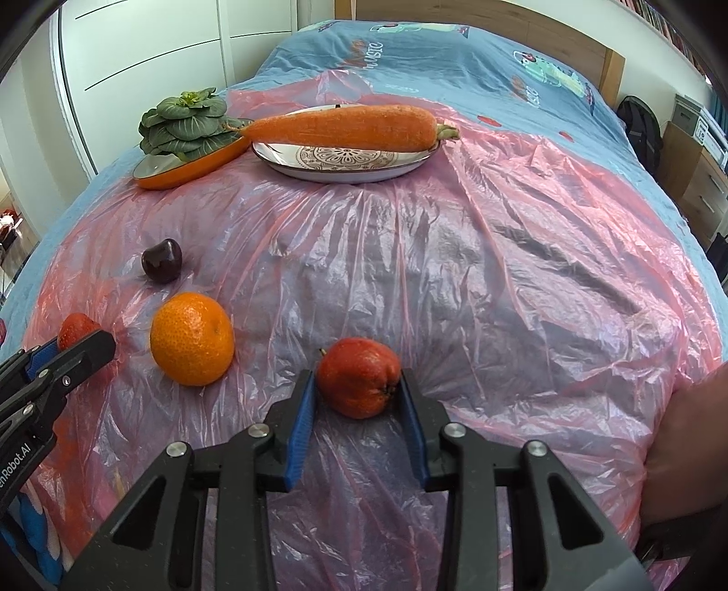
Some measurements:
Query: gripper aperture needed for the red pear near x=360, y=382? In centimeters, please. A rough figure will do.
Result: 3 cm
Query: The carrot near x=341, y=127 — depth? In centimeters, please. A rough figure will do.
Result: 22 cm
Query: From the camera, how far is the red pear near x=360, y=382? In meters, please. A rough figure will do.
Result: 0.10 m
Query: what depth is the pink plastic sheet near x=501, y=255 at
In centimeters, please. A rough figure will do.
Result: 15 cm
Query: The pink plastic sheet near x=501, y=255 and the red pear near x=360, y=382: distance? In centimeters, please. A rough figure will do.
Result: 11 cm
